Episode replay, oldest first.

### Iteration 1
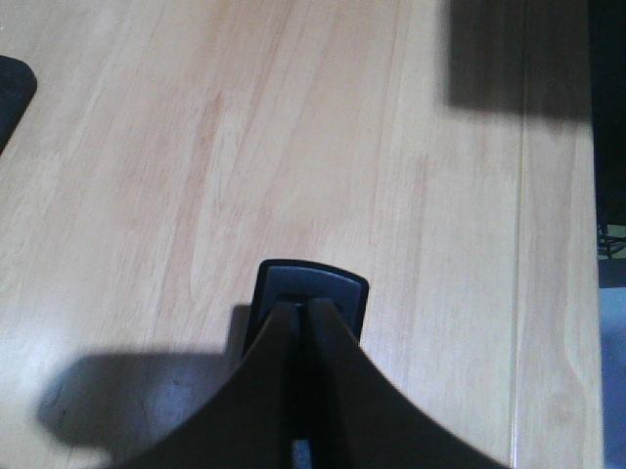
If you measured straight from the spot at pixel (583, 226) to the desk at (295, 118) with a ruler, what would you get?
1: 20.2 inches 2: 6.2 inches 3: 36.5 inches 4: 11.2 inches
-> 2
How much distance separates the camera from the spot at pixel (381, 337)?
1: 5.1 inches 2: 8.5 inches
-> 2
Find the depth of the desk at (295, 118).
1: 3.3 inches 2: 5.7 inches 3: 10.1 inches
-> 3

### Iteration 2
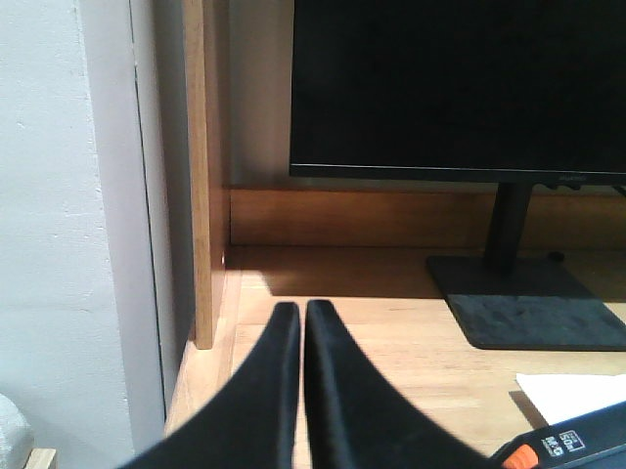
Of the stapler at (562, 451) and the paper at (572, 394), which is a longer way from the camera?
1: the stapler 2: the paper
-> 2
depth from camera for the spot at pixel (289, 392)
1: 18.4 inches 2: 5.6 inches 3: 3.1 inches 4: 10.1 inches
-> 3
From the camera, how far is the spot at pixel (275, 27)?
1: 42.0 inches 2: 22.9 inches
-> 2
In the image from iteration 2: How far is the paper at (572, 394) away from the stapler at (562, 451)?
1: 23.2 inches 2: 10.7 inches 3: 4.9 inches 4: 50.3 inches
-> 3
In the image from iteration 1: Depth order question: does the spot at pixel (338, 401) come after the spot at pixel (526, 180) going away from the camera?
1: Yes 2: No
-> 2
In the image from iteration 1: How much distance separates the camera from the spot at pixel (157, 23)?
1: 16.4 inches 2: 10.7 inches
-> 2
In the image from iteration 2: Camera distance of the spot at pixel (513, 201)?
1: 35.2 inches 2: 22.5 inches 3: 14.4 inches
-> 2
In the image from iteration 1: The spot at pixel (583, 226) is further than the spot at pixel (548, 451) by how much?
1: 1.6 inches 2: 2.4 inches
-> 1
